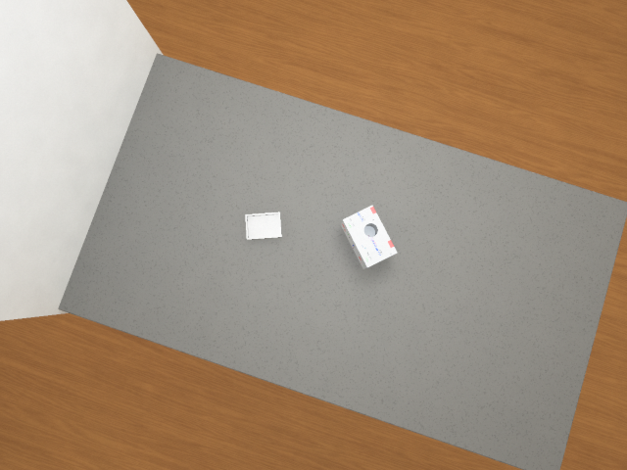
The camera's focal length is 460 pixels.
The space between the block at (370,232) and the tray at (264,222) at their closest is 11.3 cm.
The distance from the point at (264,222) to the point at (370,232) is 20.3 cm.
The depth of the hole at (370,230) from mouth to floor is 3.8 cm.
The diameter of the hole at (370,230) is 2.5 cm.
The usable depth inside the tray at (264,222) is 0.8 cm.
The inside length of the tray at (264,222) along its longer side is 6.0 cm.
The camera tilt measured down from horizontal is 84 degrees.
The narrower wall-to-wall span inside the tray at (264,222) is 4.2 cm.
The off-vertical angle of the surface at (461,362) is 90 degrees.
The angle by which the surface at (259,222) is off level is 0 degrees.
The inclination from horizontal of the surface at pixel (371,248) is 0 degrees.
